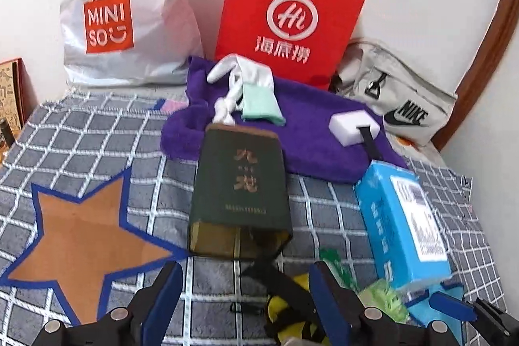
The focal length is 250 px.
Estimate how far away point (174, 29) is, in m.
0.279
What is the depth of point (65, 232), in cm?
19.0
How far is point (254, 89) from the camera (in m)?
0.343
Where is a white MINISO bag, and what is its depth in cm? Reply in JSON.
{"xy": [122, 10], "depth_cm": 21.7}
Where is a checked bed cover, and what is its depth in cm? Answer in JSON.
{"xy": [63, 134], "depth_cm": 25.7}
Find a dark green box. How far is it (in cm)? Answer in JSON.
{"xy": [240, 191], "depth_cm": 19.1}
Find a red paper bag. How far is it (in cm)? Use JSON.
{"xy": [289, 14], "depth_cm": 30.7}
